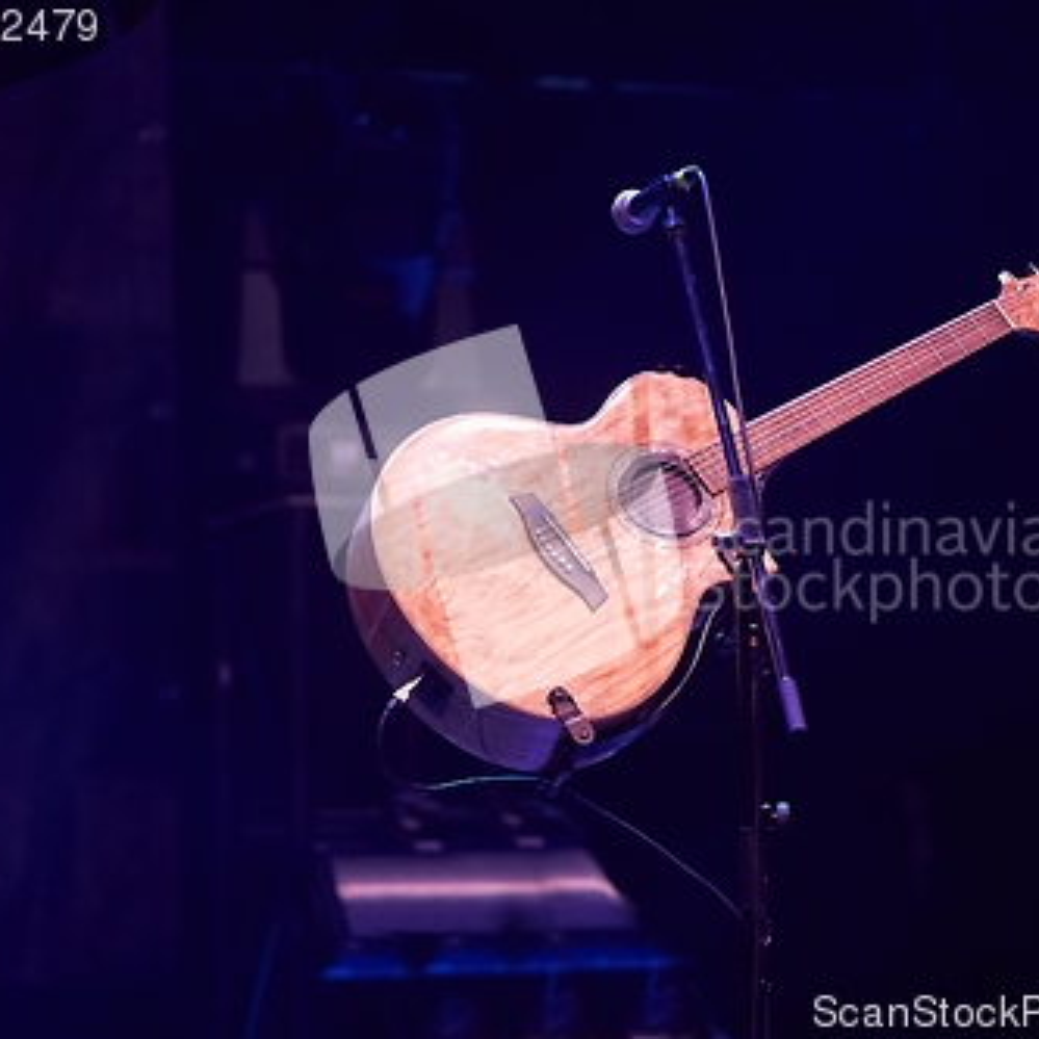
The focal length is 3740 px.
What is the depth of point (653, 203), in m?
5.73
